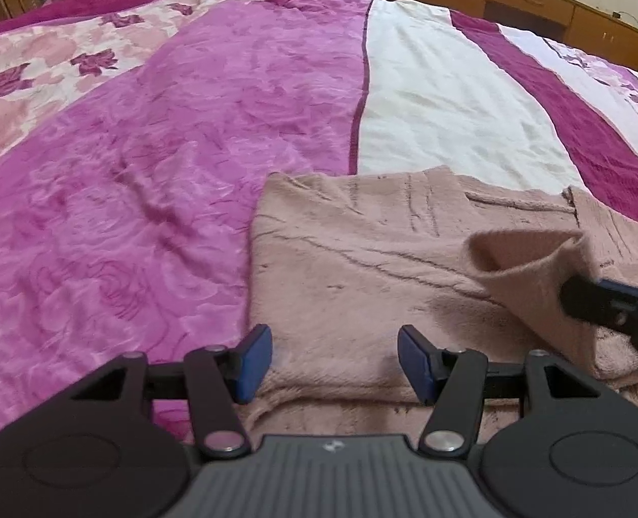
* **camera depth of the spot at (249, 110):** 39.3 cm.
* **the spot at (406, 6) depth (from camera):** 102.7 cm.
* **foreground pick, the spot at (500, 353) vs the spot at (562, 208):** The spot at (500, 353).
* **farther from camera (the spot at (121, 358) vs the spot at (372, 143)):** The spot at (372, 143).
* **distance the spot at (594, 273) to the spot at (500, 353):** 6.7 cm.
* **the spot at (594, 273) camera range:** 12.9 cm.
